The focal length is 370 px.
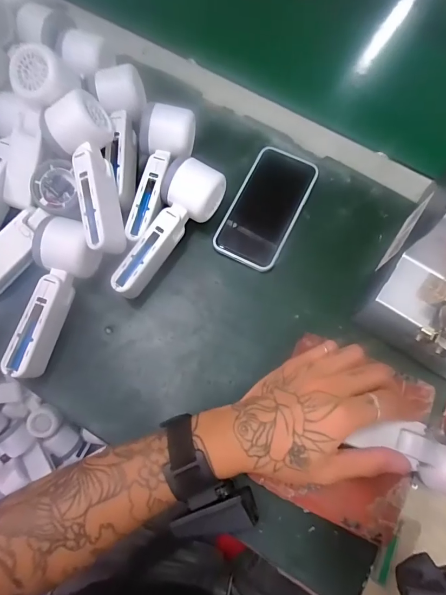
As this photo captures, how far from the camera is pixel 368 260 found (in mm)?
417

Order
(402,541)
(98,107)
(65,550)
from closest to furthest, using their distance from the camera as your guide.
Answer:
(65,550)
(402,541)
(98,107)

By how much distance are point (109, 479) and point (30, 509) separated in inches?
2.47

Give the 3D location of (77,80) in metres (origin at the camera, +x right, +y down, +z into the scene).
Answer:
(-0.153, -0.228, 0.393)

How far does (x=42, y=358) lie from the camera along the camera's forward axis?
37.5 cm

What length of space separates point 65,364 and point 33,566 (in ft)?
0.578

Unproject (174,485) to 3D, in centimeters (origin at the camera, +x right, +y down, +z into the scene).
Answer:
(-3.8, 14.7, 29.3)

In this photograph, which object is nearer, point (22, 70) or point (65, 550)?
point (65, 550)

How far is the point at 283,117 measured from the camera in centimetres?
46.9

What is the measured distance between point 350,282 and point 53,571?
37.2cm

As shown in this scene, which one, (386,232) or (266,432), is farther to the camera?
(386,232)

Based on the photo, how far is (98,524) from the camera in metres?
0.286

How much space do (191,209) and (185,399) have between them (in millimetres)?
197

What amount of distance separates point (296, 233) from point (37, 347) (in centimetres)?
29.4

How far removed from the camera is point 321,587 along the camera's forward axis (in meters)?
0.335

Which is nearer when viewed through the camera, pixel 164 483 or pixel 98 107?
pixel 164 483

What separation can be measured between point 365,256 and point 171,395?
26.1 cm

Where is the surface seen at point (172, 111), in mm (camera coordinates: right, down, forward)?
(-55, -201, 404)

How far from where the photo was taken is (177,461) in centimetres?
29.4

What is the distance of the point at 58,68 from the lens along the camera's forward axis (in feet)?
1.225

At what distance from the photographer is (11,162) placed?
1.333ft

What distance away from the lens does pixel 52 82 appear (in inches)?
14.49

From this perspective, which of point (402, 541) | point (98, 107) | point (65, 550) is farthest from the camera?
point (98, 107)
